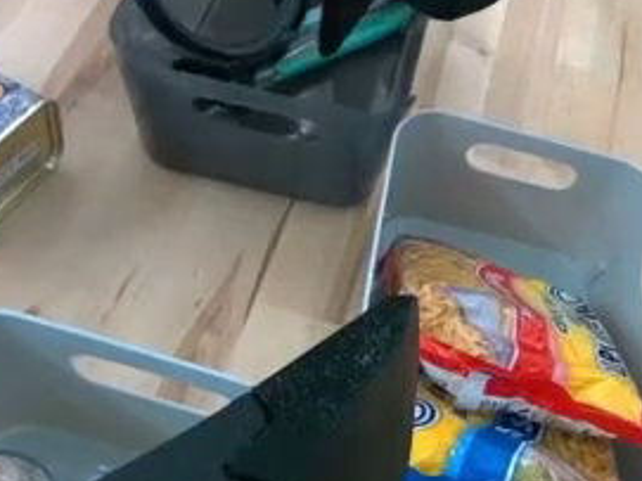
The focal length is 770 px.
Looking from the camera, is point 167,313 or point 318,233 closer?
point 167,313

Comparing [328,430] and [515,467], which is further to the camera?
[515,467]

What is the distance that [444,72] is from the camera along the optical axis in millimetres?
490

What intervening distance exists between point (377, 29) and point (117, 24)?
0.149 meters

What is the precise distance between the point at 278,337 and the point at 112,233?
0.093m

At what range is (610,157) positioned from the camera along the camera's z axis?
13.97 inches

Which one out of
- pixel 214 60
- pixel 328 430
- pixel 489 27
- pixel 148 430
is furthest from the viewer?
pixel 489 27

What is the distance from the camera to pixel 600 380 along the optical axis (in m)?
0.276

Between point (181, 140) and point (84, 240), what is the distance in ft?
0.206

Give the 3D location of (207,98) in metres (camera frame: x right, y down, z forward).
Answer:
(-0.049, -0.064, 0.359)

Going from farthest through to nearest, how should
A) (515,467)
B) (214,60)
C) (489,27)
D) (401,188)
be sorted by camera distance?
(489,27) → (401,188) → (214,60) → (515,467)

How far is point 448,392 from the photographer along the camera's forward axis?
11.23 inches

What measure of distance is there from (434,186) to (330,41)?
92mm

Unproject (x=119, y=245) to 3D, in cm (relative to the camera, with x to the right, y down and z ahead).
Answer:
(-9.0, 0.1, 38.9)

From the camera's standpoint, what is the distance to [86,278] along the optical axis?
378 mm

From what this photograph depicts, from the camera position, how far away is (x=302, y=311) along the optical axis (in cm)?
38.3

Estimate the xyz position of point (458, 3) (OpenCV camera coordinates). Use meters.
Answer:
(0.057, -0.100, 0.315)

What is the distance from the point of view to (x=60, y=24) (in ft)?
1.503

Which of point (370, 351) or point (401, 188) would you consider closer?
point (370, 351)

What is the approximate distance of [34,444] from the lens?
333 millimetres

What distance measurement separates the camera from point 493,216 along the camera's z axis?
0.401 m

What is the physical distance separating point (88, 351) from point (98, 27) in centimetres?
24.2

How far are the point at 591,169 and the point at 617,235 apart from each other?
0.044 meters
